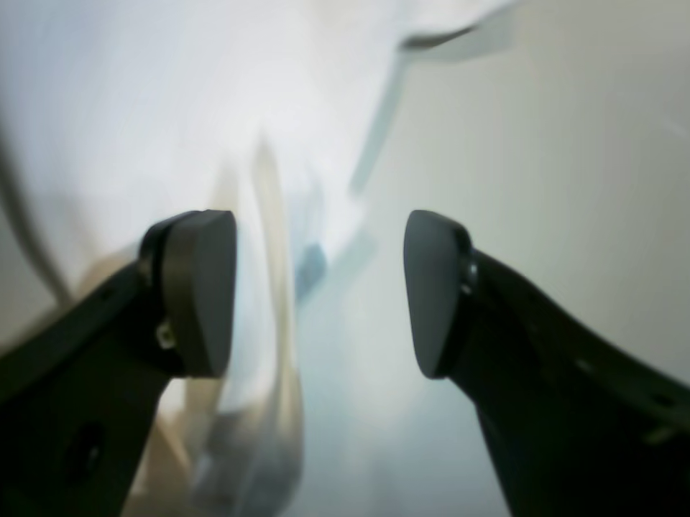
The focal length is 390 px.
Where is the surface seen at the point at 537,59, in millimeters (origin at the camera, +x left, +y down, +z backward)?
(-144, -149, -295)

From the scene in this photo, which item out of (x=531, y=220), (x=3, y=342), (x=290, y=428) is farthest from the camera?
(x=531, y=220)

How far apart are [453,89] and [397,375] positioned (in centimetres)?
17.6

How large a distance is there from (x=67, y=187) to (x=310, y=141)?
100mm

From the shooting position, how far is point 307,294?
184 mm

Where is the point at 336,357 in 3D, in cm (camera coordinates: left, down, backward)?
(0.4, 4.8, -19.1)

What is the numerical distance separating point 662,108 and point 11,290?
528 mm

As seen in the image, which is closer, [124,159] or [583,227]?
[124,159]

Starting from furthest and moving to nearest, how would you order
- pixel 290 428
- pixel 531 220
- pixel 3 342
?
pixel 531 220
pixel 290 428
pixel 3 342

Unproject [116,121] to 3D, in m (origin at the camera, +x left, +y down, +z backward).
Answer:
(0.083, -0.050, -0.142)

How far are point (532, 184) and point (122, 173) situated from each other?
259 millimetres

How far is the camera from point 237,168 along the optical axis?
0.167m

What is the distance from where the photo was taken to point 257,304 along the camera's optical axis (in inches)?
6.69

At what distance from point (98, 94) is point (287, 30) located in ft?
0.289

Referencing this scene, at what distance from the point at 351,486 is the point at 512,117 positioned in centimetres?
25.4

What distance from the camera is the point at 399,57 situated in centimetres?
22.0

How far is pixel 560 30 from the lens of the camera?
0.313 metres

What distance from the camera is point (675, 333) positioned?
37.0cm

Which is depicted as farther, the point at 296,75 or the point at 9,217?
the point at 296,75

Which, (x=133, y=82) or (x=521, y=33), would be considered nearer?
(x=133, y=82)

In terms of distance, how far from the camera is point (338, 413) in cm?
19.0

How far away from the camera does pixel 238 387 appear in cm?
16.4

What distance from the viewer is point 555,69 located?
0.307m
